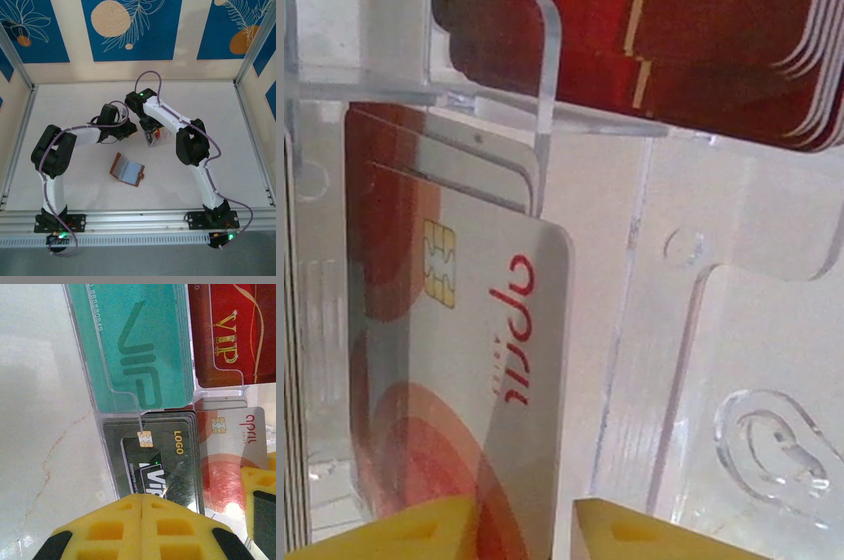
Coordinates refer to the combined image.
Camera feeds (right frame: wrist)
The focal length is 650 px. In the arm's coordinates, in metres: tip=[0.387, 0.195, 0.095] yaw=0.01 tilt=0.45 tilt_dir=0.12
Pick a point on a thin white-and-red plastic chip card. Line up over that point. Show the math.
Thin white-and-red plastic chip card: pixel (471, 381)
Spot straight below the gripper: (526, 528)
Offset right in the image ~ -0.006 m
Offset up in the image ~ 0.024 m
Image right, in the arm's axes = (cos(yaw), sin(yaw)) = (cos(0.01), sin(0.01)) = (1.000, 0.010)
Image up, in the arm's axes = (-sin(yaw), cos(yaw)) = (-0.010, 1.000)
Move = offset right * image right + offset up * image up = -0.006 * (1.000, 0.010) + 0.024 * (-0.010, 1.000) = (-0.006, 0.024) m
New position = tip + move = (0.387, 0.195) + (-0.006, 0.024) = (0.381, 0.219) m
Distance to move = sqrt((-0.006)**2 + 0.024**2) = 0.025 m
Lined up already (within 0.02 m)? 0.025 >= 0.02, so no
